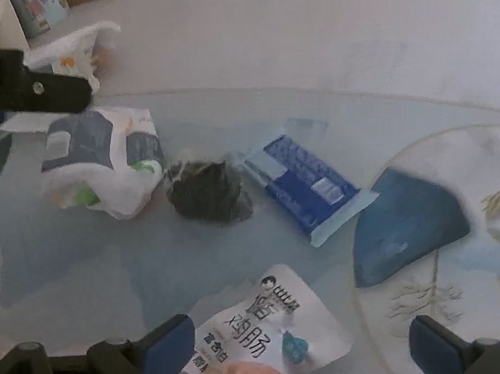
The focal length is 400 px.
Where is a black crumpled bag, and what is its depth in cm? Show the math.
Position in the image: (210, 187)
Endpoints: (167, 192), (245, 192)
Apparent size = 245 - 167 = 78 px
Physical size ≈ 5.1 cm
Depth = focal length * physical size / apparent size = 400 * 5.1 / 78 = 26.2 cm
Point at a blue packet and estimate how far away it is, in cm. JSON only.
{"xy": [306, 183], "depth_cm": 25.1}
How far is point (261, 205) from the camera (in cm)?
26.2
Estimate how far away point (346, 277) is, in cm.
22.7
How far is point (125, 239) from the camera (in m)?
0.256
